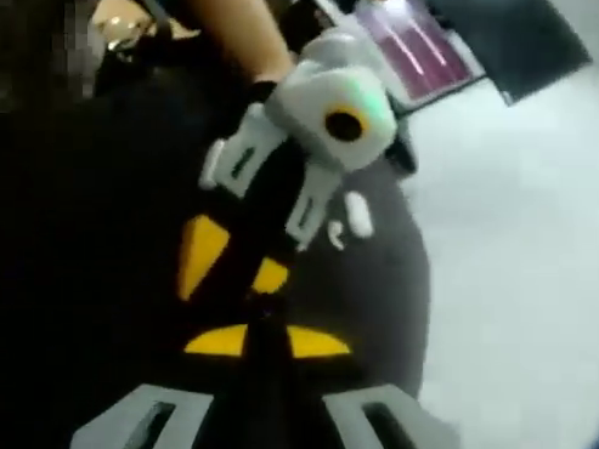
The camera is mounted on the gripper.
(1) What's the depth to point (399, 293), in meters?
Solution: The distance between the lens and point (399, 293) is 0.438 m.
(2) Which object lies further away from the lens, point (486, 260) or point (378, 103)?
Solution: Of point (486, 260) and point (378, 103), the more remote from the camera is point (486, 260).
(3) Need depth of point (312, 170) from the camera. [meters]
Solution: In camera coordinates, point (312, 170) has a depth of 0.183 m.
(4) Looking at this photo, what's the depth of point (435, 158), in meters?
Solution: The depth of point (435, 158) is 1.320 m.
(5) Less than 2.5 m between the lens and point (451, 138)?
Solution: Yes
(6) Give me the range from the camera to point (441, 168). [meters]
Solution: The camera is separated from point (441, 168) by 1.202 m.
(7) Work out how far point (399, 293) is from point (451, 138). [meters]
Solution: The straight-line distance between point (399, 293) and point (451, 138) is 1.366 m.
